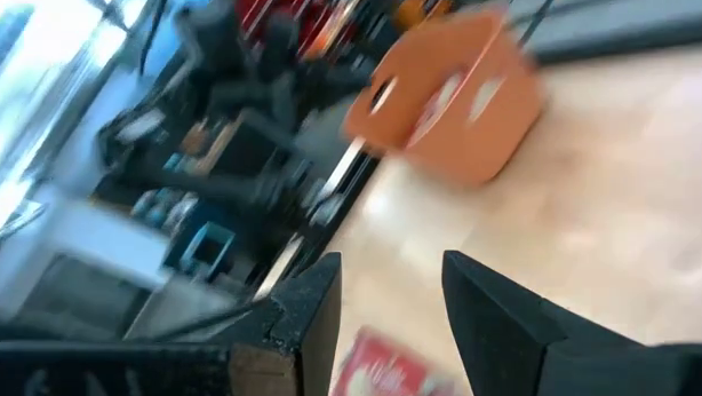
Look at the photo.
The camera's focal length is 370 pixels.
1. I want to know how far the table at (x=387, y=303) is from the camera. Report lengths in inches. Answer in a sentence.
It's 18.6 inches away.
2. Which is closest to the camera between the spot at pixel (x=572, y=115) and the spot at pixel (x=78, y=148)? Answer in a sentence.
It's the spot at pixel (x=572, y=115).
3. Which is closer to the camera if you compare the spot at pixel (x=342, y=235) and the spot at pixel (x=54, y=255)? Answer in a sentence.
The spot at pixel (x=342, y=235) is closest.
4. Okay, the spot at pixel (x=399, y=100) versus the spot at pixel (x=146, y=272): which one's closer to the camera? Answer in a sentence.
Pretty sure it's the spot at pixel (x=399, y=100).
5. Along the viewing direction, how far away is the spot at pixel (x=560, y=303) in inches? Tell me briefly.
11.7 inches or so.
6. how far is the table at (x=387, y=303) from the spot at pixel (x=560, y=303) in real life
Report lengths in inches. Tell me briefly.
Just about 8.7 inches.
